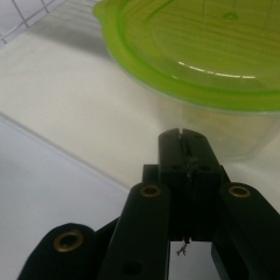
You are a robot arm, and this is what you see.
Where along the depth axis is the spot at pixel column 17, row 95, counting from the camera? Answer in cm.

18.5 cm, roughly.

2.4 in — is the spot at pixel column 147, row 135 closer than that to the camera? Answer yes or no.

no

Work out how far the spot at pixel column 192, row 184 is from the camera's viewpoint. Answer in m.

I'd estimate 0.078 m.

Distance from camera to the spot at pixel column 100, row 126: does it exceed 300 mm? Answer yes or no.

no

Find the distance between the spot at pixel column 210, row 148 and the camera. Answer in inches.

Maybe 3.5 in.

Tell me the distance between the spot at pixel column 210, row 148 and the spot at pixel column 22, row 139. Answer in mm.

Looks like 138 mm.

